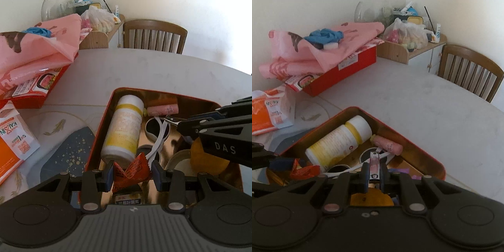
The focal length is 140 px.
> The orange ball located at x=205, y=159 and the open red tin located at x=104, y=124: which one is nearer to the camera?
The orange ball.
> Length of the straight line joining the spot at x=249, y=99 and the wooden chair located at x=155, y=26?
Approximately 97.7 cm.
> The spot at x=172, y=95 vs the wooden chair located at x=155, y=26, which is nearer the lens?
The spot at x=172, y=95.
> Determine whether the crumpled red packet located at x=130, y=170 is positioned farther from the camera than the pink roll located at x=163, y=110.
No.
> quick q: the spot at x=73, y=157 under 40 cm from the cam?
Yes.
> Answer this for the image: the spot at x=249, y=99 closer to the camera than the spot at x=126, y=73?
Yes.
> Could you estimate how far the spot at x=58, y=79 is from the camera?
Approximately 35.1 cm.
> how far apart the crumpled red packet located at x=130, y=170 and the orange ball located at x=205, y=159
Approximately 8.1 cm.
